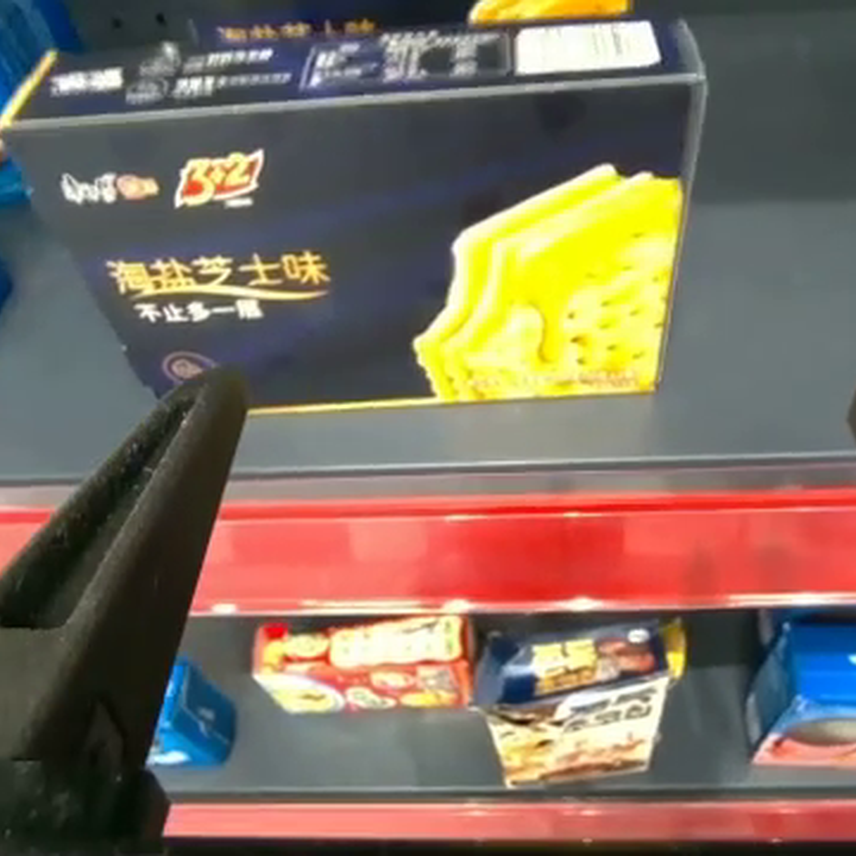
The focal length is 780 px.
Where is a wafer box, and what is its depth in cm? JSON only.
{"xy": [362, 215], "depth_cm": 19.1}
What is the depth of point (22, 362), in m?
0.27
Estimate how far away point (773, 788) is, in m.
0.54
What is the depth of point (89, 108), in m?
0.17
